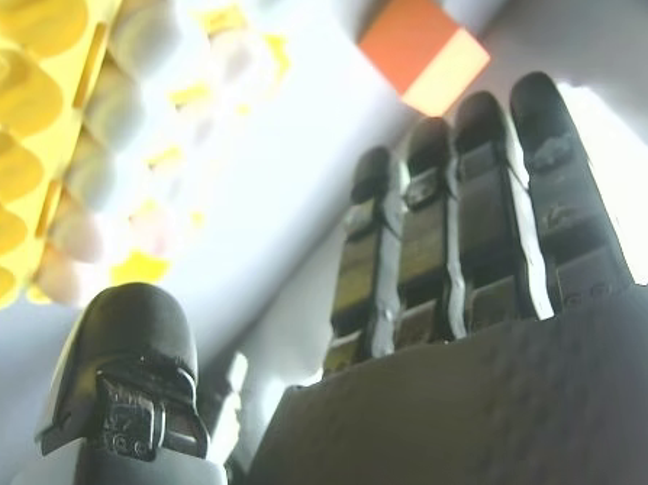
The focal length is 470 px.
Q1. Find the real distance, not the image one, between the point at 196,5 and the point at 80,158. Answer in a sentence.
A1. The distance from the point at 196,5 to the point at 80,158 is 87 mm.

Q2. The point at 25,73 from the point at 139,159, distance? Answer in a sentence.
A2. From the point at 25,73 to the point at 139,159 it is 57 mm.

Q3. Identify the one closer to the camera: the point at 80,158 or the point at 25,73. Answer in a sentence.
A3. Between the point at 80,158 and the point at 25,73, the one that comes first in depth is the point at 25,73.

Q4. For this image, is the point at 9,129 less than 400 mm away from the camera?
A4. yep

